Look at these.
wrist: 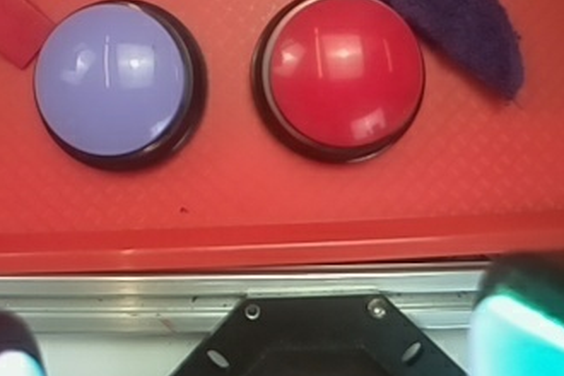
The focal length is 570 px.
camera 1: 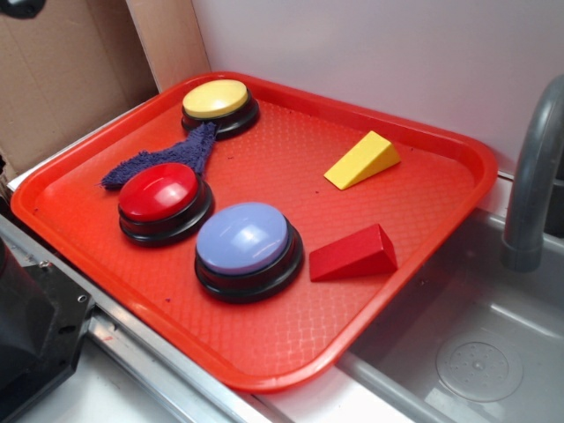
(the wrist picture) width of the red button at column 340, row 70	83 mm
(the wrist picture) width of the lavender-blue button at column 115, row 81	74 mm
